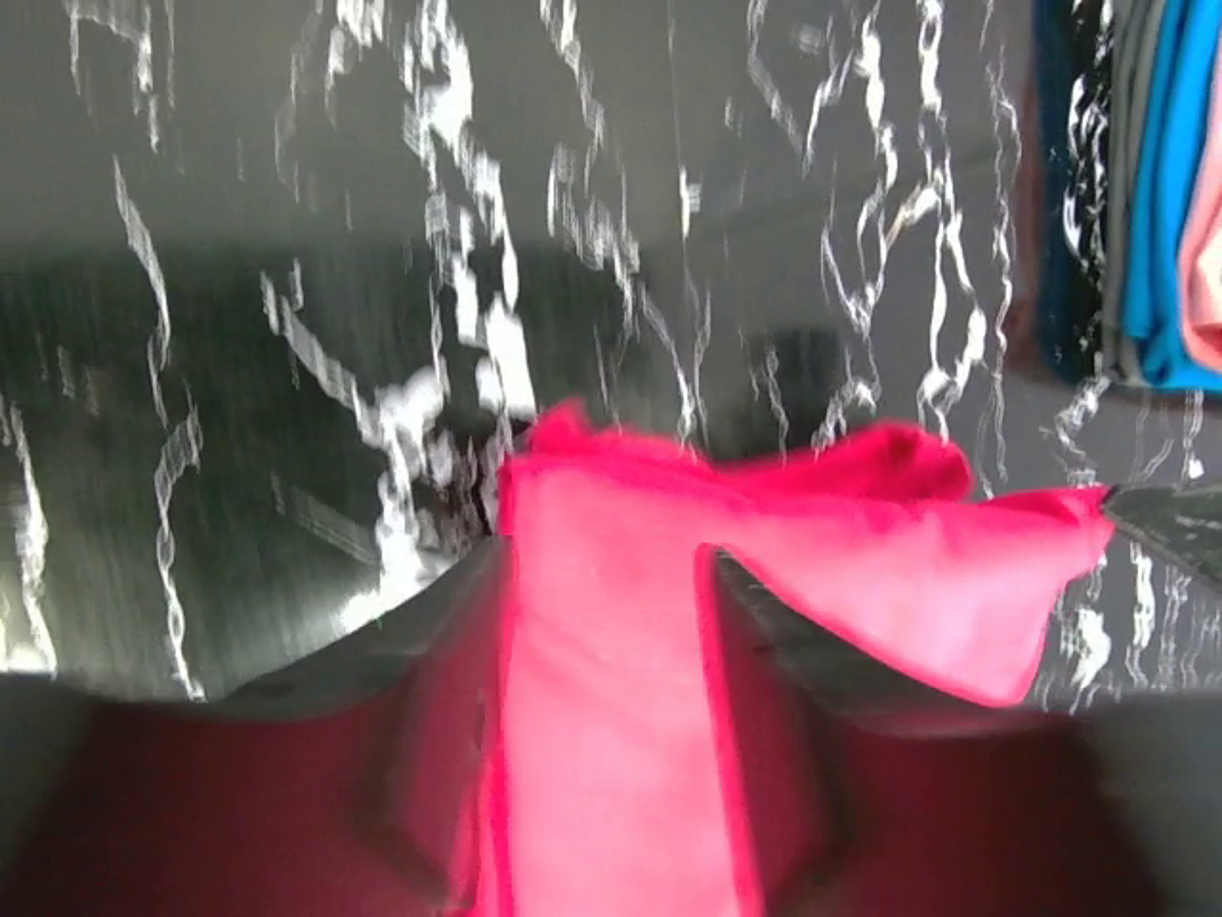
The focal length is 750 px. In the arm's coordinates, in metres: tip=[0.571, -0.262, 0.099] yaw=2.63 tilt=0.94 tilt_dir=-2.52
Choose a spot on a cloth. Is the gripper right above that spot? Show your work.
Cloth: at (1177, 115)
Going straight down, the gripper lands at: (513, 533)
Gap right in the picture ≈ 0.323 m
Gap up in the picture ≈ 0.174 m
Picture right, in the arm's axes = (cos(yaw), sin(yaw)) = (cos(2.63), sin(2.63)) = (-0.872, 0.490)
Picture up, in the arm's axes = (-sin(yaw), cos(yaw)) = (-0.490, -0.872)
Move = gap right × picture right + gap up × picture up = 0.323 × (-0.872, 0.490) + 0.174 × (-0.490, -0.872) = (-0.367, 0.007) m
Goal = tip + move = (0.571, -0.262) + (-0.367, 0.007) = (0.204, -0.255) m
Distance to move = √((-0.367)² + 0.007²) = 0.367 m
Lined up (within 0.02 m)? 0.367 ≥ 0.02, so no
